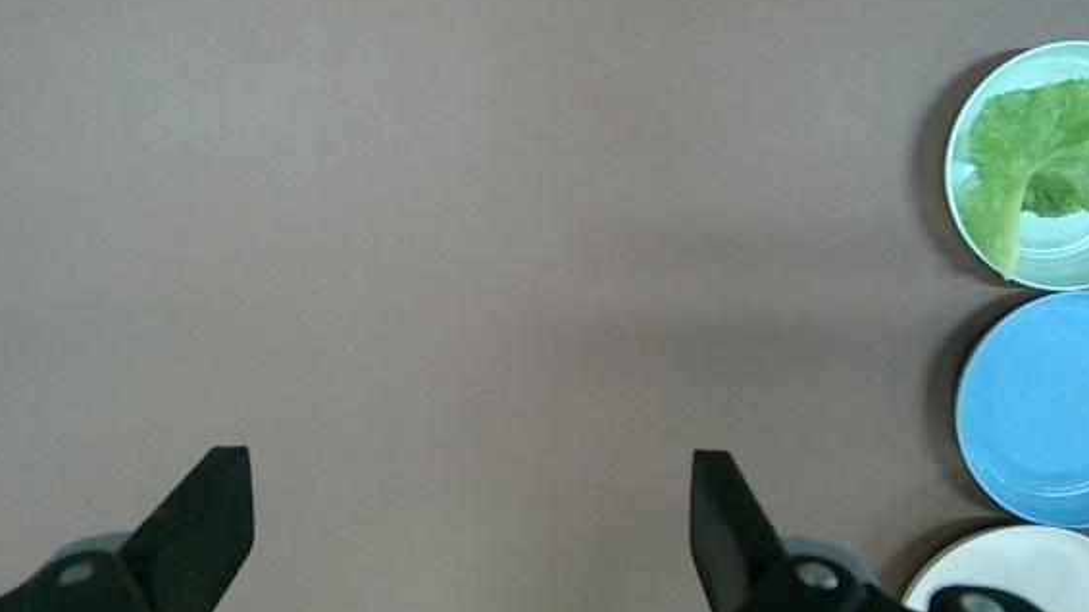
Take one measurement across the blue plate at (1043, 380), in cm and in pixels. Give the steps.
Real size ≈ 18.7 cm
Edge pixels: (1041, 299), (1041, 522)
Apparent size = 522 - 299 = 223 px
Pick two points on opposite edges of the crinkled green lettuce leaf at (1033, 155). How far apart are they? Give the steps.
Real size ≈ 11.2 cm
Edge pixels: (996, 97), (1069, 212)
Apparent size = √((1069 - 996)² + (212 - 97)²) = 136 px
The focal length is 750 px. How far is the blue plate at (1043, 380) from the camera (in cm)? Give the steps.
Depth = focal length × real size / apparent size = 750 × 18.7 / 223 = 62.9 cm
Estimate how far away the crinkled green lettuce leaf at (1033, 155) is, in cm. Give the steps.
Depth = focal length × real size / apparent size = 750 × 11.2 / 136 = 61.8 cm
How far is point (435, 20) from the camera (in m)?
0.609
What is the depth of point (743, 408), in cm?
63.1
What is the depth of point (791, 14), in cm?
60.8
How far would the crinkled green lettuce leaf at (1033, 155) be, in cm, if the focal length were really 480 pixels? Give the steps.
Depth = focal length × real size / apparent size = 480 × 11.2 / 136 = 39.5 cm
